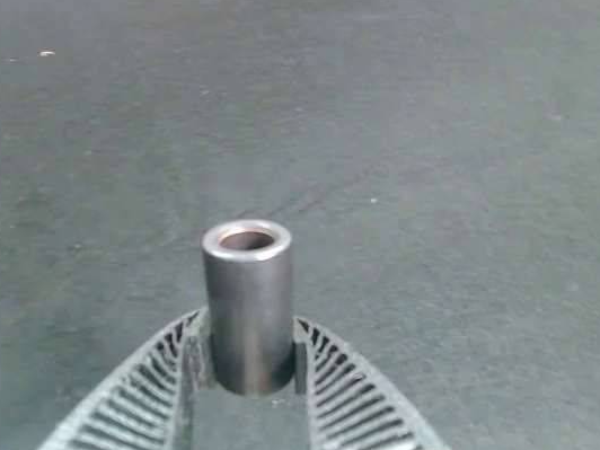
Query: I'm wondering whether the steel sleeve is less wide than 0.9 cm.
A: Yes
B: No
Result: B
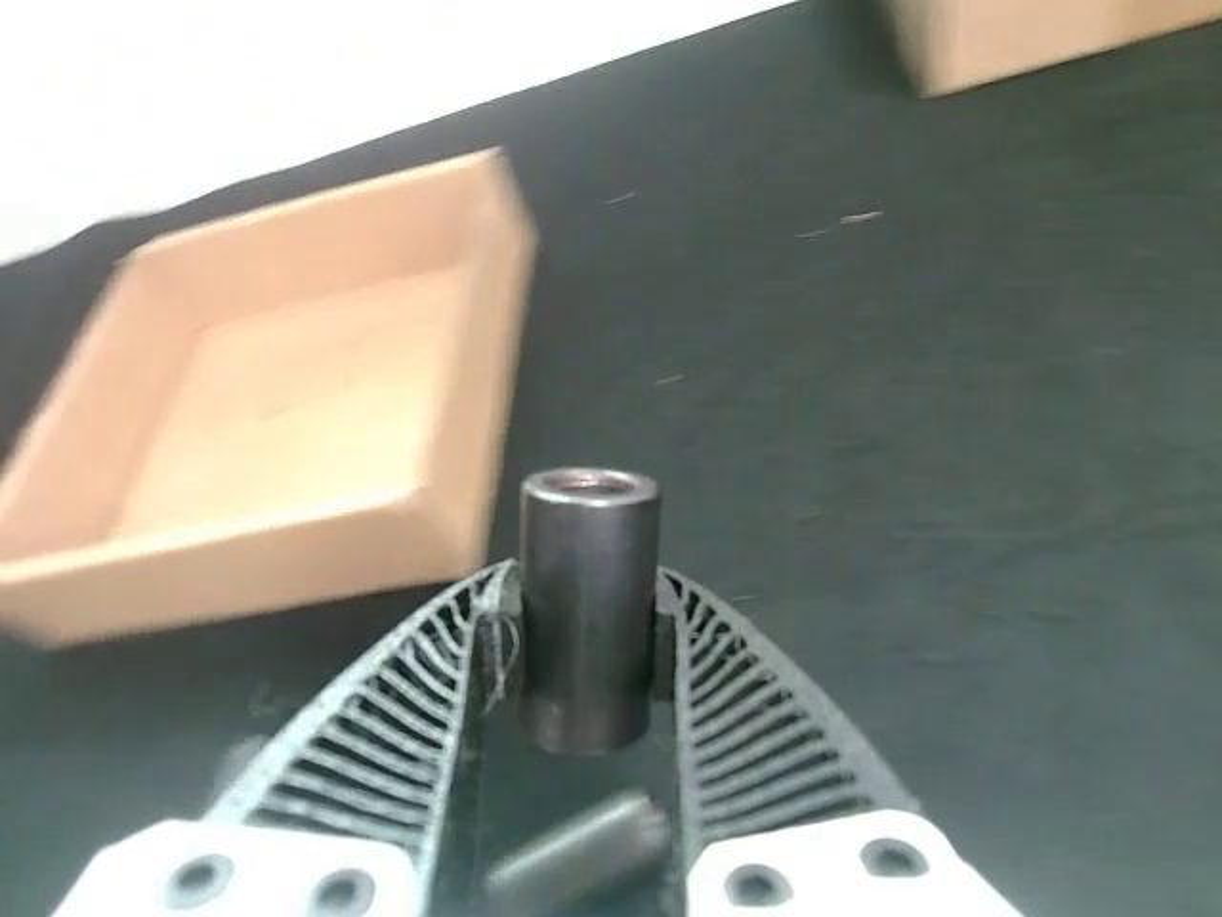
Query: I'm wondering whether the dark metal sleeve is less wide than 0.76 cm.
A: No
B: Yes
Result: A
